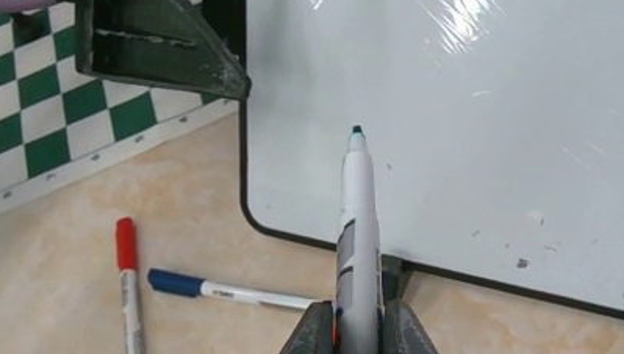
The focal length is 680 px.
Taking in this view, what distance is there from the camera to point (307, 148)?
410mm

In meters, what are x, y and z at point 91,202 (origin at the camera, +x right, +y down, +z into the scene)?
(-0.162, 0.020, 0.521)

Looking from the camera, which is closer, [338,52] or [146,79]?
[146,79]

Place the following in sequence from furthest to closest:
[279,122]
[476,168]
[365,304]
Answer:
[279,122] → [476,168] → [365,304]

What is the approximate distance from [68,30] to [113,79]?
30.1 cm

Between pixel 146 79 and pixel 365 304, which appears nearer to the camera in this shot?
pixel 365 304

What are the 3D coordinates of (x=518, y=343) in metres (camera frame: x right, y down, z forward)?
(0.120, 0.097, 0.379)

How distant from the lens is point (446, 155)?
1.221 feet

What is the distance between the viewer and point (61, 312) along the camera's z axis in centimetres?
47.9

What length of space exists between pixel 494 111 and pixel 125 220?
0.273 meters

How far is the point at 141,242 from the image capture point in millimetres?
491

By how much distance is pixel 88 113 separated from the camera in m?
0.566

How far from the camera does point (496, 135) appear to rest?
35.8cm

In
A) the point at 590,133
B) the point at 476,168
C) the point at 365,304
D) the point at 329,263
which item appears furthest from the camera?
the point at 329,263

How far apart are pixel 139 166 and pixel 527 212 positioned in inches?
11.68

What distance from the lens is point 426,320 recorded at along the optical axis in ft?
1.322

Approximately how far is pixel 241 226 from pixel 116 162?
125mm

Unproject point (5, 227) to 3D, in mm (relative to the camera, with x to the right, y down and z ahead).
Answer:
(-229, 39, 532)

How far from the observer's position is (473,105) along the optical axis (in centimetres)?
35.8

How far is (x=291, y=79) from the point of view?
39.9 cm

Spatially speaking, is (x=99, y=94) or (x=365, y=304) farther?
(x=99, y=94)

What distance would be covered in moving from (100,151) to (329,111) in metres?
0.228

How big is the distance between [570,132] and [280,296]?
7.95 inches
